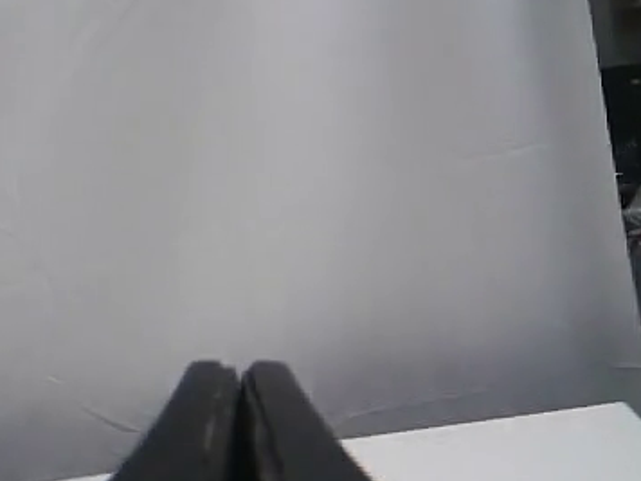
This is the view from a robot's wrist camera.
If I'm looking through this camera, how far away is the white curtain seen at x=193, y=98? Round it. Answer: Depth: 0.80 m.
